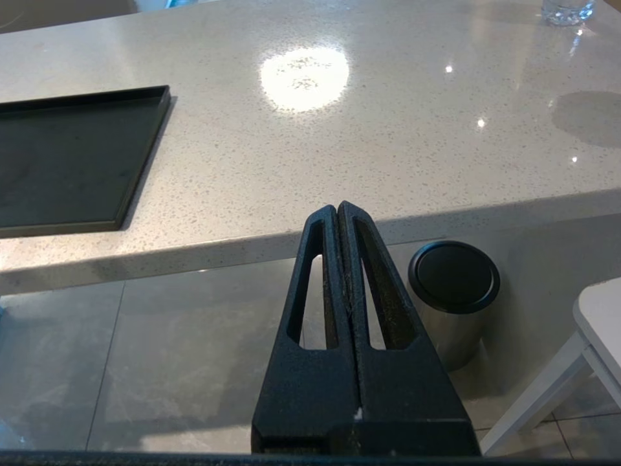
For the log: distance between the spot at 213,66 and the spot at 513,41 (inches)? The distance separating the spot at 213,66 and the spot at 513,41 is roughly 16.4 in.
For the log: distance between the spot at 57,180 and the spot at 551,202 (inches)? The distance separating the spot at 57,180 and the spot at 551,202 is roughly 20.3 in.
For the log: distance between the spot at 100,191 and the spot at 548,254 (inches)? The distance separating the spot at 100,191 and the spot at 548,254 is roughly 29.2 in.
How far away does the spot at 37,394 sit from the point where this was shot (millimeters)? The camera is separated from the spot at 37,394 by 1157 mm.
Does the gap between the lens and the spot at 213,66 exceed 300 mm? Yes.
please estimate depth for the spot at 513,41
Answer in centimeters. In camera coordinates, the spot at 513,41 has a depth of 56.1 cm.
